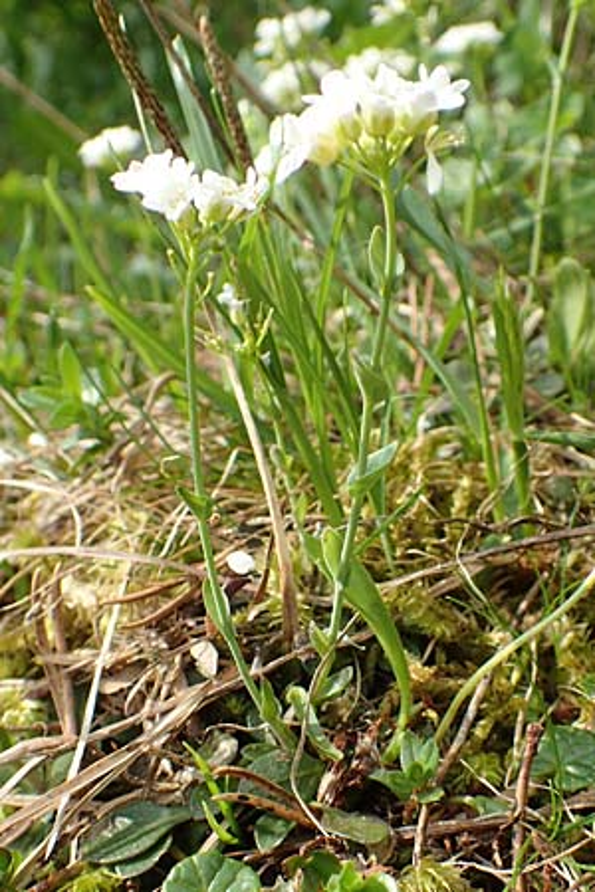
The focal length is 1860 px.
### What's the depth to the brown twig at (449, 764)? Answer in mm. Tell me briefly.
The distance between the lens and the brown twig at (449, 764) is 349 mm.

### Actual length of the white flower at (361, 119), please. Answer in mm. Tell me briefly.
In real life, the white flower at (361, 119) is about 37 mm long.

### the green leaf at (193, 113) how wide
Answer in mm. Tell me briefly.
To fit around the green leaf at (193, 113), the fingers should spread 4 mm.

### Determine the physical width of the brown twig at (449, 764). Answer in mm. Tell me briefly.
The brown twig at (449, 764) is approximately 2 mm in width.

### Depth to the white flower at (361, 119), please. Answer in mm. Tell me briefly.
From where the picture was taken, the white flower at (361, 119) is about 316 mm away.

